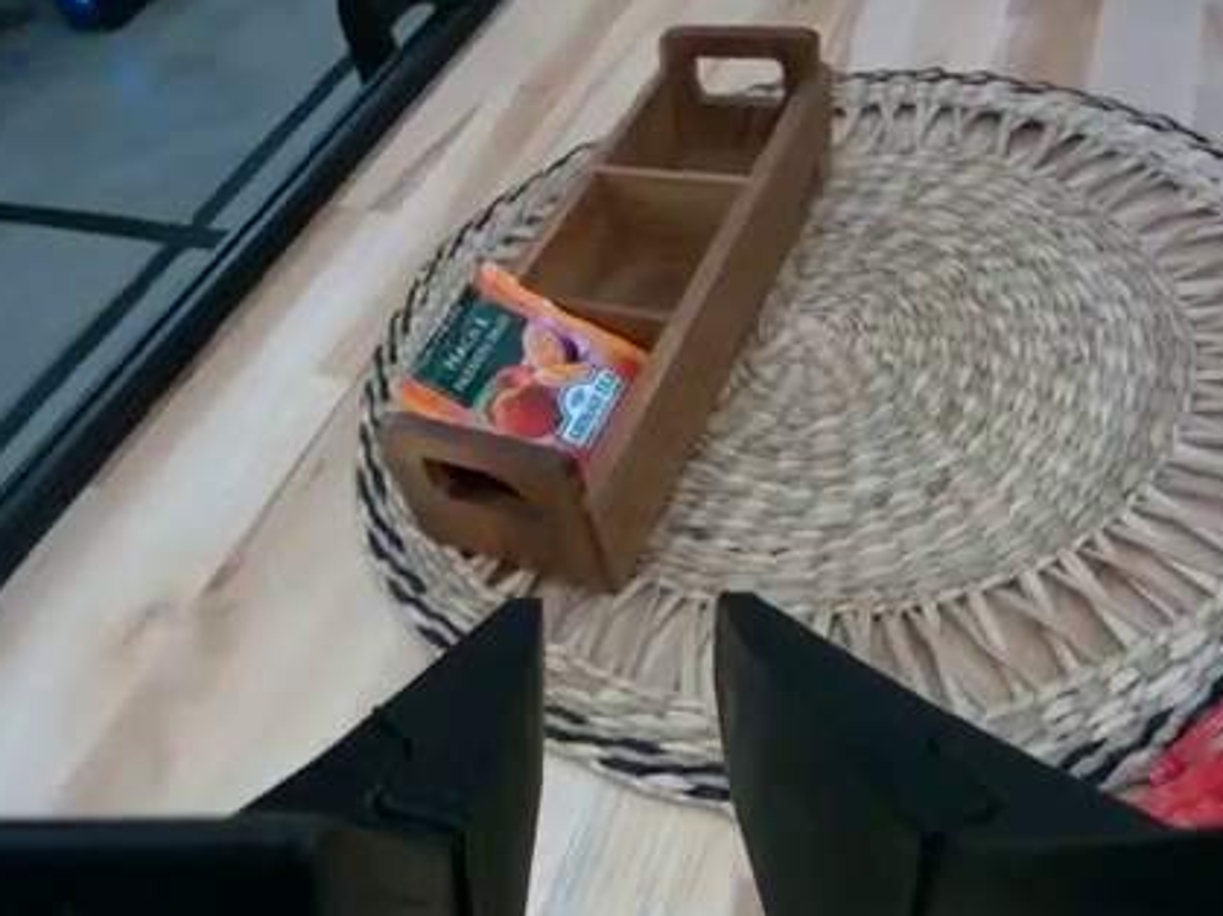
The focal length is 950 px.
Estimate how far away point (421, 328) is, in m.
0.43
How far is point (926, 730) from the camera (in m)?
0.07
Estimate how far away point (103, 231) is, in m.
2.22
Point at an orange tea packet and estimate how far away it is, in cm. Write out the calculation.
Pixel: (526, 371)
Edge pixels: (438, 330), (603, 424)
Span in the image = √((603 − 438)² + (424 − 330)²) = 190 px
Actual span ≈ 6.4 cm
Depth = focal length × actual span / span in the image = 950 × 6.4 / 190 = 32.0 cm
